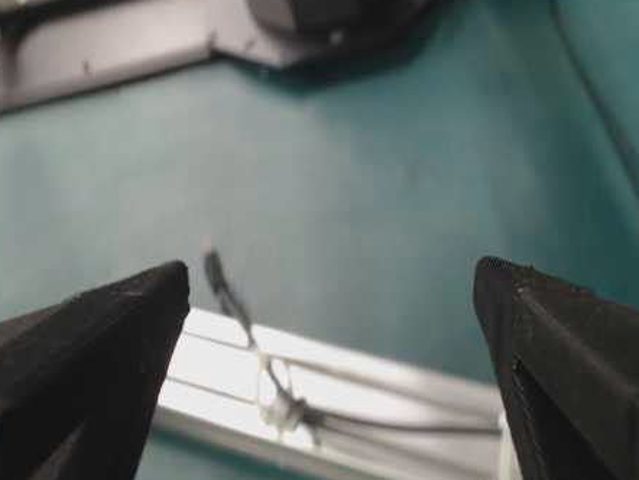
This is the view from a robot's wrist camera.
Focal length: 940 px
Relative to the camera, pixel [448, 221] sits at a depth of 580 mm.
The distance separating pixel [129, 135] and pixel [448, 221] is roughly 277 mm.
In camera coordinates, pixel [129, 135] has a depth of 725 mm.
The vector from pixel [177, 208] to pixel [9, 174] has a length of 163 mm.
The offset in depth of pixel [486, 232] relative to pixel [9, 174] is -161 mm.
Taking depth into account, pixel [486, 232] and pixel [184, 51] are 334 mm apart.
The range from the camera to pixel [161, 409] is 513 mm.
